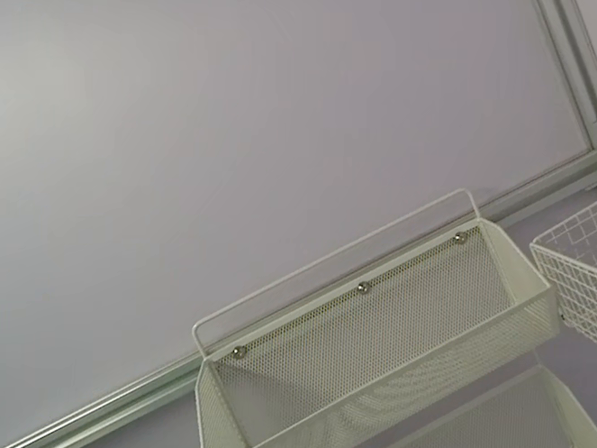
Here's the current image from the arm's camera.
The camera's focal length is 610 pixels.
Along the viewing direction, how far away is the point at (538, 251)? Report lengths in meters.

0.489 m

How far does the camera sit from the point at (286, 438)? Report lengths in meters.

0.524 m

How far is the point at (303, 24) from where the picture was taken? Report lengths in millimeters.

624 mm

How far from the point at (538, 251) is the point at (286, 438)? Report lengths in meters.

0.255 m

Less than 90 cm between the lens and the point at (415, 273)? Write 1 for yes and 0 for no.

1

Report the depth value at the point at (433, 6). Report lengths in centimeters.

62.0 cm

